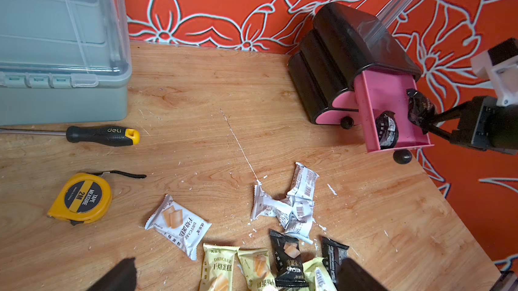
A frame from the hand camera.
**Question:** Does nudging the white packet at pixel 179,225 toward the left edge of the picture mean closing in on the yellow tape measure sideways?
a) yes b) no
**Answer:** a) yes

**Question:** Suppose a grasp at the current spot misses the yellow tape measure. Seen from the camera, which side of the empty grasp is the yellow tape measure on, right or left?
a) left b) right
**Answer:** a) left

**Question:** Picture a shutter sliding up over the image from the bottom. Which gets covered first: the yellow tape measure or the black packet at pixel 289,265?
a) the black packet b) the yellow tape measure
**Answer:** a) the black packet

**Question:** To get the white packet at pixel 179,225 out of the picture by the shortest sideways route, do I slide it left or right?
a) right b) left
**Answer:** b) left

